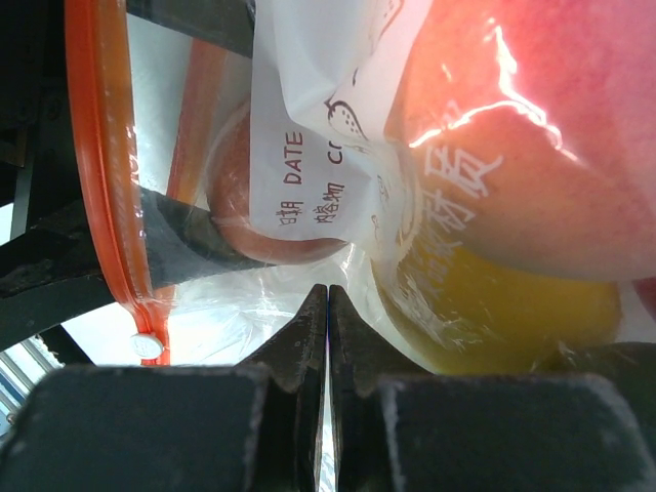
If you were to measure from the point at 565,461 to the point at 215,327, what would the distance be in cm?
22.3

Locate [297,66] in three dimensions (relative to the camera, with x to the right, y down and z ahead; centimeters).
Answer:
(-0.8, -4.2, 9.3)

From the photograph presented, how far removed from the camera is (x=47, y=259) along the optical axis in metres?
0.116

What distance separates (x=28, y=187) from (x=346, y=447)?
11.7cm

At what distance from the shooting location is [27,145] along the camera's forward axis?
113 millimetres

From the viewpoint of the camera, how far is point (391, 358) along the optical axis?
0.266 ft

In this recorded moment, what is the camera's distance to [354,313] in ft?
0.362

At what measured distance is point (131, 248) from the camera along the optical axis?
12.6cm

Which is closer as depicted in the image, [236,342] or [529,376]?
[529,376]

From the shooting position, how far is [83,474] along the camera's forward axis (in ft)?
0.095

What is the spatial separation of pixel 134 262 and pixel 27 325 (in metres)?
0.032

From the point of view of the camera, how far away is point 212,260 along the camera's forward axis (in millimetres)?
150

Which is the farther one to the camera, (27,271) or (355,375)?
(27,271)

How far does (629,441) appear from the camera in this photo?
0.031 meters

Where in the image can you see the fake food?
(532, 134)

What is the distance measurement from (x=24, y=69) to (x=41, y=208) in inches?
1.68

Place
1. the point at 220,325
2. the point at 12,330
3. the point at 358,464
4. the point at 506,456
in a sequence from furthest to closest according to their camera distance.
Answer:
the point at 220,325 → the point at 12,330 → the point at 358,464 → the point at 506,456

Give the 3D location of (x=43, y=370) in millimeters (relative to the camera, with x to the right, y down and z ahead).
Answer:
(-193, 84, 265)
